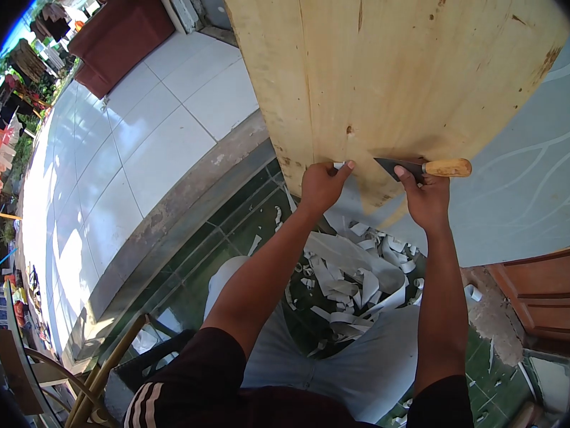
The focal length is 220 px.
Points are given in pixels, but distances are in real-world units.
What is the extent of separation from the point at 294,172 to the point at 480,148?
500 millimetres

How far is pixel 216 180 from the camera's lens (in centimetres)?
70.6

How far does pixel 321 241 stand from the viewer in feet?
2.678

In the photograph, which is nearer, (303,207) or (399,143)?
(399,143)

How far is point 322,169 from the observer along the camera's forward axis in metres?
0.425

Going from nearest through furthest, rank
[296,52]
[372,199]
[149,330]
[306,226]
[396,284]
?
[296,52] → [306,226] → [372,199] → [396,284] → [149,330]

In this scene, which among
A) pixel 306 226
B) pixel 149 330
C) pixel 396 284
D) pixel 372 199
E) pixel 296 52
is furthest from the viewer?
pixel 149 330

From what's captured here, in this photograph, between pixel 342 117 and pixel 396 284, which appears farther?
pixel 396 284

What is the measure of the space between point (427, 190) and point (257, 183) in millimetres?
687

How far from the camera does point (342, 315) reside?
2.361 feet

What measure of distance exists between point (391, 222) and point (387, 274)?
224 millimetres

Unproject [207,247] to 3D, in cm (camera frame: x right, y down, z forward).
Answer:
(-33.7, 14.4, 90.2)

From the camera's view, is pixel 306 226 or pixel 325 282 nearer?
pixel 306 226

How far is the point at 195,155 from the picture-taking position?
2.420 feet

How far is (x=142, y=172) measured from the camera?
2.498ft

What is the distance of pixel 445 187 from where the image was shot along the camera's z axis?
278 millimetres

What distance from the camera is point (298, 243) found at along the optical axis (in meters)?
0.402

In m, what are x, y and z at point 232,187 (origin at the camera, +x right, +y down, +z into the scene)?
(-0.190, -0.095, 0.783)

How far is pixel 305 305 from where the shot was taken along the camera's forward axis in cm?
77.2

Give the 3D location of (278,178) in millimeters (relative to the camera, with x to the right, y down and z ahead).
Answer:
(-29, -152, 935)

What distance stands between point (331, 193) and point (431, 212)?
188 millimetres

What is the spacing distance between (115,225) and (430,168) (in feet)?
3.455

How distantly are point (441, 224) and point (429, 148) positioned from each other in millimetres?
123
